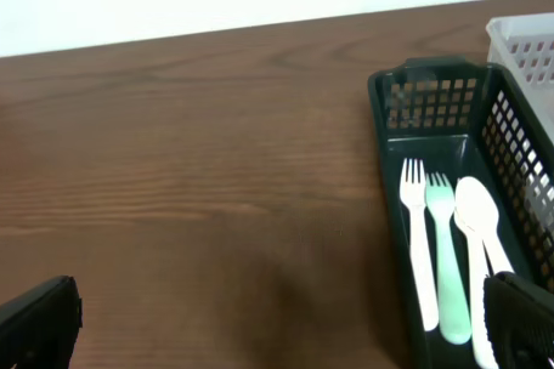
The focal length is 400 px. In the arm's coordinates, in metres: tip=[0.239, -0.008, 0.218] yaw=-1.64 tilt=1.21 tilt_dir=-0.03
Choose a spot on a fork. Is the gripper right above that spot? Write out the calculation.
Fork: pixel (440, 196)
Going straight down, the gripper lands: below the picture
Error right in the picture ≈ 0.115 m
Error up in the picture ≈ 0.179 m
Picture right, in the arm's axes = (cos(yaw), sin(yaw)) = (cos(-1.64), sin(-1.64)) = (-0.069, -0.998)
Picture up, in the arm's axes = (-sin(yaw), cos(yaw)) = (0.998, -0.069)
Move = error right × picture right + error up × picture up = 0.115 × (-0.069, -0.998) + 0.179 × (0.998, -0.069) = (0.171, -0.127) m
Target = tip + move = (0.239, -0.008) + (0.171, -0.127) = (0.410, -0.135) m
Distance to move = √(0.171² + (-0.127)²) = 0.213 m
Lined up (within 0.02 m)? 0.213 ≥ 0.02, so no
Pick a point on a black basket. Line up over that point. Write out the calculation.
Black basket: pixel (456, 120)
Going straight down, the gripper lands: below the picture
Error right in the picture ≈ 0.148 m
Error up in the picture ≈ 0.262 m
Picture right, in the arm's axes = (cos(yaw), sin(yaw)) = (cos(-1.64), sin(-1.64)) = (-0.069, -0.998)
Picture up, in the arm's axes = (-sin(yaw), cos(yaw)) = (0.998, -0.069)
Move = error right × picture right + error up × picture up = 0.148 × (-0.069, -0.998) + 0.262 × (0.998, -0.069) = (0.251, -0.166) m
Target = tip + move = (0.239, -0.008) + (0.251, -0.166) = (0.490, -0.174) m
Distance to move = √(0.251² + (-0.166)²) = 0.301 m
Lined up to begin with (within 0.02 m)? 0.301 ≥ 0.02, so no
